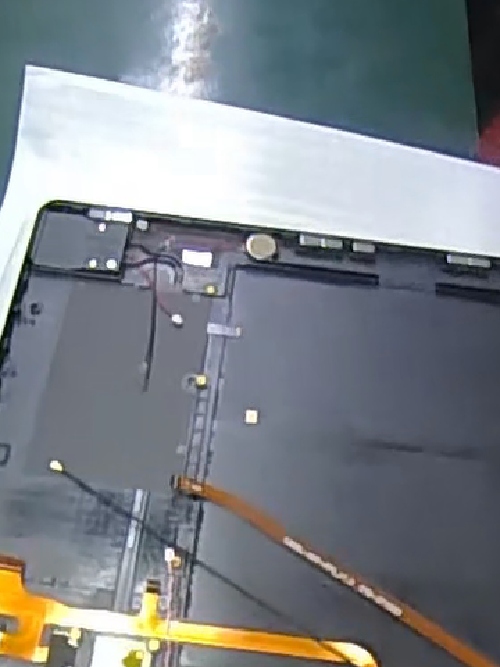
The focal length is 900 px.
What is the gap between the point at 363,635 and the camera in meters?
0.25

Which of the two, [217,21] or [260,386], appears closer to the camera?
[260,386]

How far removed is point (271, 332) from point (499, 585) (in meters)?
0.10

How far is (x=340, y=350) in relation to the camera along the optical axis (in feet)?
0.93

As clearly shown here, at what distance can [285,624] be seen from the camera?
0.809ft

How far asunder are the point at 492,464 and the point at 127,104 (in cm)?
16.4

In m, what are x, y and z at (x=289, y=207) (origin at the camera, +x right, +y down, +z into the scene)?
(0.013, -0.043, 0.305)

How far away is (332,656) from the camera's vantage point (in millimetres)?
244

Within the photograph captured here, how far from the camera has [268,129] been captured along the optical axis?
0.30m

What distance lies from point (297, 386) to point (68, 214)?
9.5cm

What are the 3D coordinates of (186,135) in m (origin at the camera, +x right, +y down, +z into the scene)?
(-0.021, -0.067, 0.299)

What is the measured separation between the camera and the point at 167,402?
272 millimetres

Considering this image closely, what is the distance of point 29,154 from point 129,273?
0.06m

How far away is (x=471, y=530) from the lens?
258mm

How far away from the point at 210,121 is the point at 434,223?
0.08 metres

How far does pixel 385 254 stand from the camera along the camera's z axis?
0.30 metres

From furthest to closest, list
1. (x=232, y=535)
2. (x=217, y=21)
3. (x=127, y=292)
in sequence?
(x=217, y=21), (x=127, y=292), (x=232, y=535)

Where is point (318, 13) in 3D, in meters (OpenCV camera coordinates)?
(0.028, -0.131, 0.360)

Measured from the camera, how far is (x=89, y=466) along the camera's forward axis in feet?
0.86

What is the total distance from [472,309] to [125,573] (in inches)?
5.37

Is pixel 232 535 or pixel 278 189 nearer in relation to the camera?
pixel 232 535

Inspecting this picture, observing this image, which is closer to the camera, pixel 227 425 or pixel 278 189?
pixel 227 425

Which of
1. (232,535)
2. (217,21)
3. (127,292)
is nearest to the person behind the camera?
(232,535)
